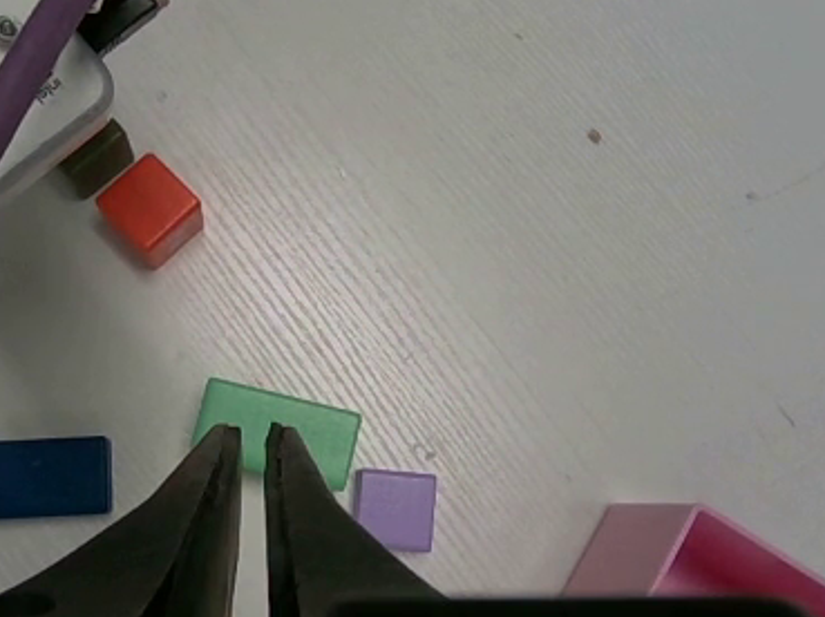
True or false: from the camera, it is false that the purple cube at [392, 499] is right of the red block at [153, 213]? false
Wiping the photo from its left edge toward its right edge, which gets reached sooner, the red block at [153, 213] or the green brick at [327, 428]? the red block
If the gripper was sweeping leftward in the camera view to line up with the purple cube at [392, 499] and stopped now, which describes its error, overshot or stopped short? overshot
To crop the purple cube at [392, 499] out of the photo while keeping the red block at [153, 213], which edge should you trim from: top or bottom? bottom
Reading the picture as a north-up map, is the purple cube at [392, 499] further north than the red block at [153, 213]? no
